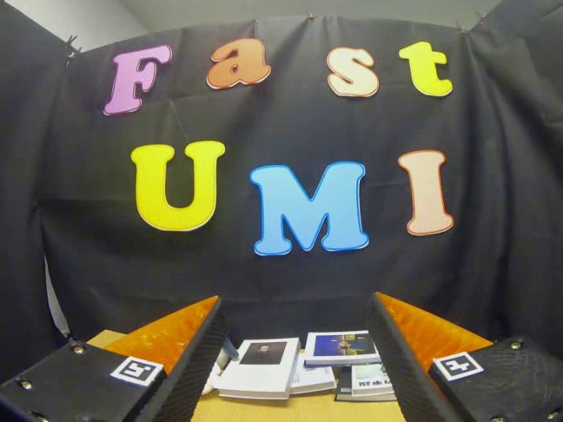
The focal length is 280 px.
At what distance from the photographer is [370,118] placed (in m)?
0.891

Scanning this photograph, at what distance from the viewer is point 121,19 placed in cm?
181.3

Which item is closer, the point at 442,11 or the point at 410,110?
the point at 410,110

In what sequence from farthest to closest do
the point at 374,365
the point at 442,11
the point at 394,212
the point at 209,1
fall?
the point at 209,1 → the point at 442,11 → the point at 394,212 → the point at 374,365

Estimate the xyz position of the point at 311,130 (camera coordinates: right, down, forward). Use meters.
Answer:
(0.097, -0.302, 0.898)

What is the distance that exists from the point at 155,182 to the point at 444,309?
1.134 metres

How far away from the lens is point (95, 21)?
148.5cm

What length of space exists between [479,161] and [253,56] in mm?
956

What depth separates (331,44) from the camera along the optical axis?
3.001 feet

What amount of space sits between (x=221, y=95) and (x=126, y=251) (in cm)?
71.8

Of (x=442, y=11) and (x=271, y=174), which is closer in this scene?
(x=271, y=174)

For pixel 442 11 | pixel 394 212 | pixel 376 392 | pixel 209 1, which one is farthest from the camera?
pixel 209 1

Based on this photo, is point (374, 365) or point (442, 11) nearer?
point (374, 365)

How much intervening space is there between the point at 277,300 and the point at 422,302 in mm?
494

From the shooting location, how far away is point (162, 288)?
2.943ft

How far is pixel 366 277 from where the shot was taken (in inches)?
34.27

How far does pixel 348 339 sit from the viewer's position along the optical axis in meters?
0.701

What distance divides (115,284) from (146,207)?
1.195 ft

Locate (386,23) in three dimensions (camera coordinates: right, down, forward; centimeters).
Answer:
(44.5, -91.8, 91.2)

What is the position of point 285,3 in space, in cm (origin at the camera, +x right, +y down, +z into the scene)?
(0.4, -212.6, 190.2)

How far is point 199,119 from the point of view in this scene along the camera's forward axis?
0.915 m

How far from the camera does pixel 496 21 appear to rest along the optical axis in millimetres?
662

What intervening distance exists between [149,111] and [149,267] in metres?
0.643
